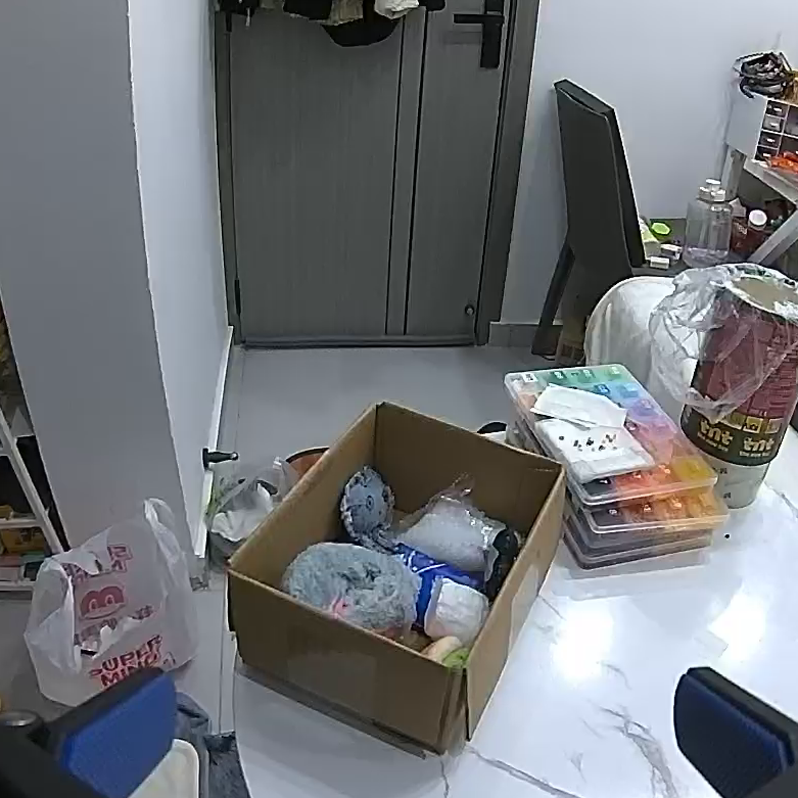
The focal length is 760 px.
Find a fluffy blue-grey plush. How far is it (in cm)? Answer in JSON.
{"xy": [354, 582], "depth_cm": 47.7}
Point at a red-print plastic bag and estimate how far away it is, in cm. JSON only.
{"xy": [109, 610], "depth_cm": 112.3}
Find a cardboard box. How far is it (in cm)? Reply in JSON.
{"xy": [354, 669], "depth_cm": 43.3}
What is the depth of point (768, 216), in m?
1.790
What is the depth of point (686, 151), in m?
1.917
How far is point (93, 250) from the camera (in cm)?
99.3
